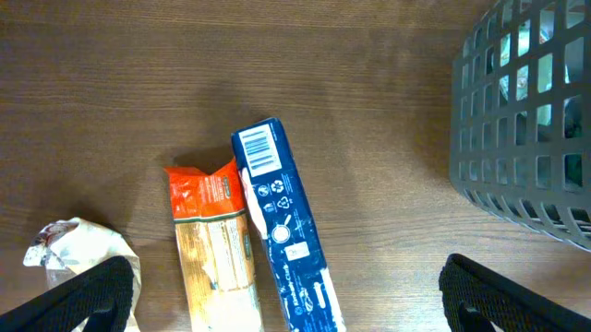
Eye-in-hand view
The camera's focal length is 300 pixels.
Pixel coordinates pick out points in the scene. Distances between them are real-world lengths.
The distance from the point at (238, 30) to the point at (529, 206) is 35.2cm.
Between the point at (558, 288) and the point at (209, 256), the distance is 43.3cm.
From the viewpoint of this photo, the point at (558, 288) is 37.5cm away.
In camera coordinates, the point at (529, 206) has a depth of 22.8cm.
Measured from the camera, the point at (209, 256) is 32.7cm away.
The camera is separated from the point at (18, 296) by 35.6cm.
